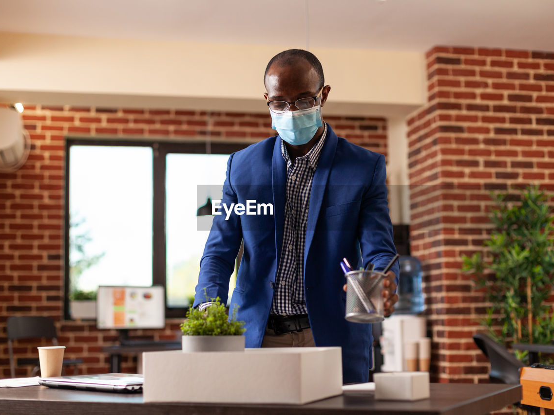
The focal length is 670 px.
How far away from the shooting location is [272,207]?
5.40ft

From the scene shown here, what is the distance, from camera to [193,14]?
4340 millimetres

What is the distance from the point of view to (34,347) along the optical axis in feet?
18.4

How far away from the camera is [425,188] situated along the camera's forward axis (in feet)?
16.7

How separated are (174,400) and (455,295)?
393cm

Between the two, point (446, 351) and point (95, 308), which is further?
point (95, 308)

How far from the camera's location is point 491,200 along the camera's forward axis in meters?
4.86

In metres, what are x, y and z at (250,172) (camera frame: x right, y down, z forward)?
(-0.07, -0.09, 1.72)

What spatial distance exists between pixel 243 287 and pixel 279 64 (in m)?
0.55

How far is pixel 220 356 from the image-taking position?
44.1 inches

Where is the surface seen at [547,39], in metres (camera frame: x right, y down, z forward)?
(1.98, -1.23, 4.82)

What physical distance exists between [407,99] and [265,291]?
371 centimetres

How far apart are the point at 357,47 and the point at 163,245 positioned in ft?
8.36

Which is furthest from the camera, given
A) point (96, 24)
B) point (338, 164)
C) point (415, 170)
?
point (415, 170)

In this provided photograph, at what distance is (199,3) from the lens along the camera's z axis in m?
4.16

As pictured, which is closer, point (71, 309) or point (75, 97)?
point (75, 97)

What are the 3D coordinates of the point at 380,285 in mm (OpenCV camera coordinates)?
(187, 141, 1195)

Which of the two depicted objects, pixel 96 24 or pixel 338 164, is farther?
pixel 96 24

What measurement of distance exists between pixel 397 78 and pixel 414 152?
25.4 inches

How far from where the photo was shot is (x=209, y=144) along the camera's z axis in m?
6.28

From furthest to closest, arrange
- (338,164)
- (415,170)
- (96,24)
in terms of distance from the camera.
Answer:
(415,170) → (96,24) → (338,164)

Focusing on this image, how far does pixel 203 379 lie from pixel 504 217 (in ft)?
12.9

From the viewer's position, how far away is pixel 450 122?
16.1ft
